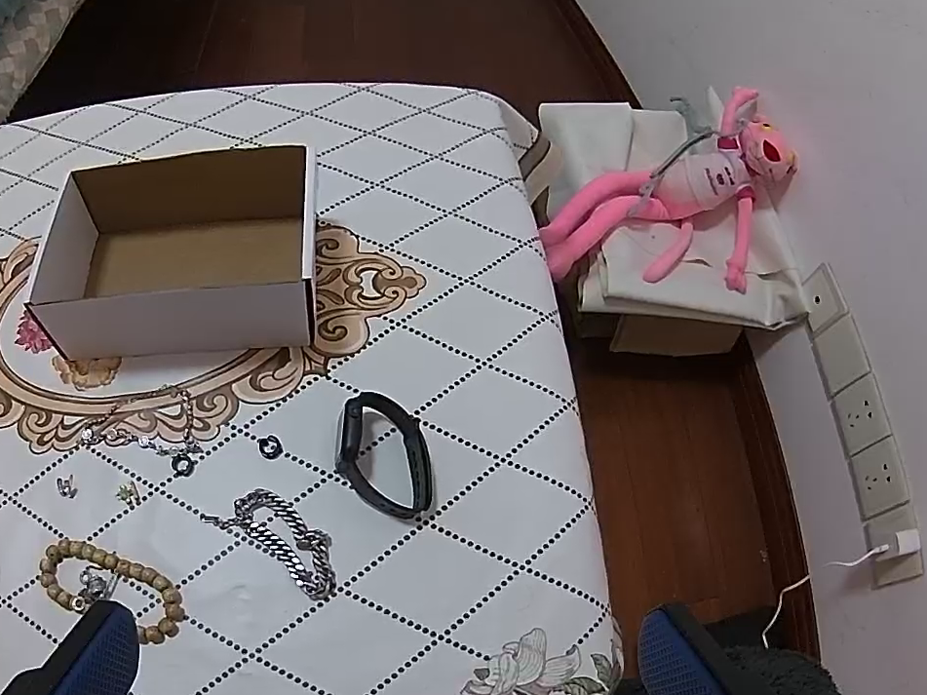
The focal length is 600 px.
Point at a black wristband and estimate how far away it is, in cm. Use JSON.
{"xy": [351, 435], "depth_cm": 33.1}
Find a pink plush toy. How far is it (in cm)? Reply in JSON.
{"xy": [752, 153], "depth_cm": 66.0}
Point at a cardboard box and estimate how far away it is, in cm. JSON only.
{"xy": [173, 254], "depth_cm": 40.5}
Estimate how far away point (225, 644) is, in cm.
31.2
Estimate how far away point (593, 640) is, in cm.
32.5
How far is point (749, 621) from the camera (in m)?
0.750
